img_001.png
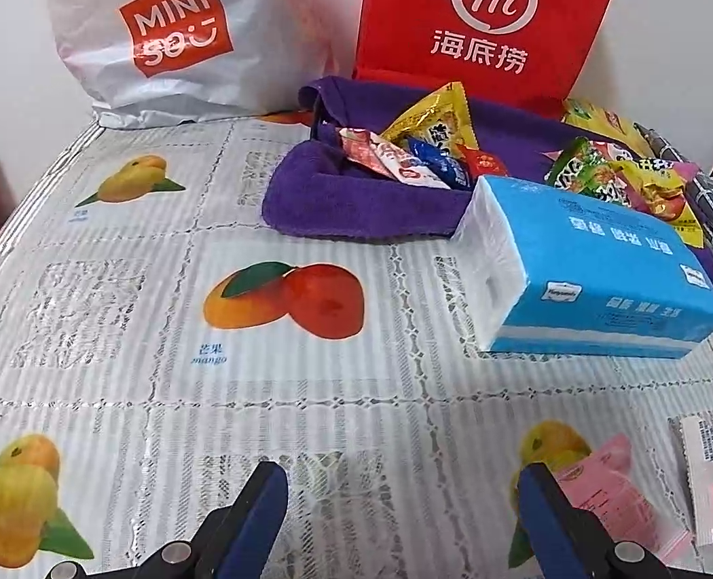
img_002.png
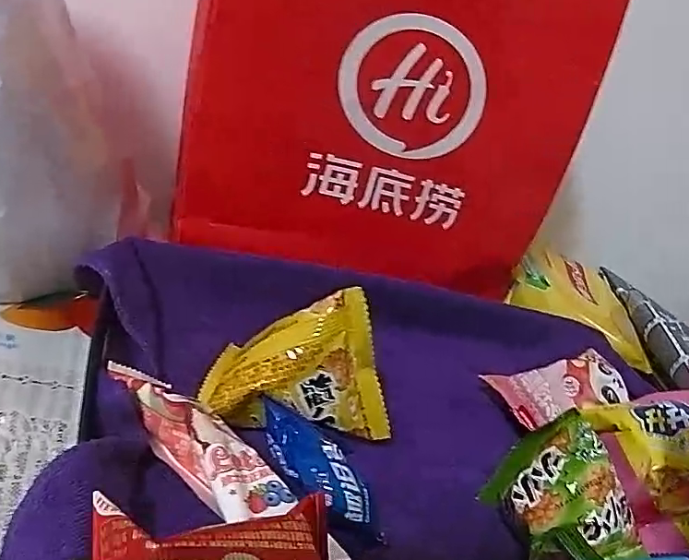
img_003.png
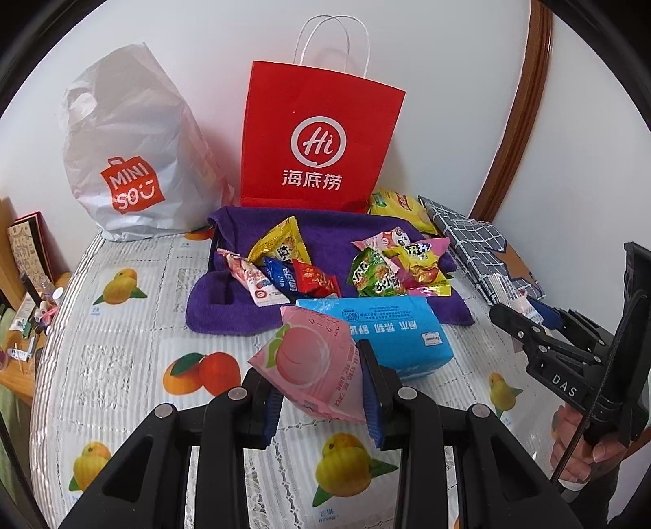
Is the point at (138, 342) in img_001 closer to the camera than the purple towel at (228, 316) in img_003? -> yes
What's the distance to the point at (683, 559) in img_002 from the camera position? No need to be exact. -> 19 centimeters
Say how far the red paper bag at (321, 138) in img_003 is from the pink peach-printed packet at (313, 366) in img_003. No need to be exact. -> 34 centimeters
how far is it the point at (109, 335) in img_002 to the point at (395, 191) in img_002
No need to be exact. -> 18 centimeters
